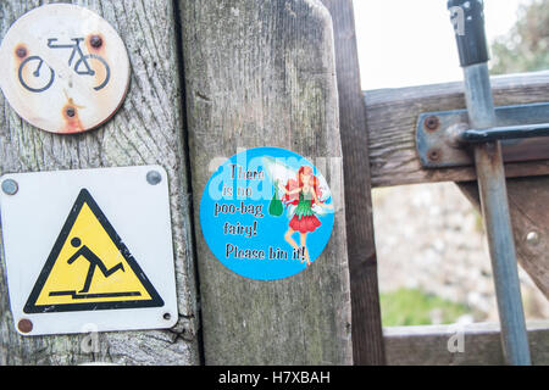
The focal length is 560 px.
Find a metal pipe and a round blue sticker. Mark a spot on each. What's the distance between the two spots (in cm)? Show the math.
Metal pipe: at (498, 217), depth ≈ 39.8 cm
Round blue sticker: at (266, 213), depth ≈ 36.4 cm
Difference across the image ≈ 16.3 cm
Depth difference = 39.8 - 36.4 = 3.4 cm
Distance = √(difference across the image² + depth difference²) = √(16.3² + 3.4²) = 16.7 cm
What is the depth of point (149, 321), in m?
0.363
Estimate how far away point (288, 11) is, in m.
0.359
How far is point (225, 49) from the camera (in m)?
0.361
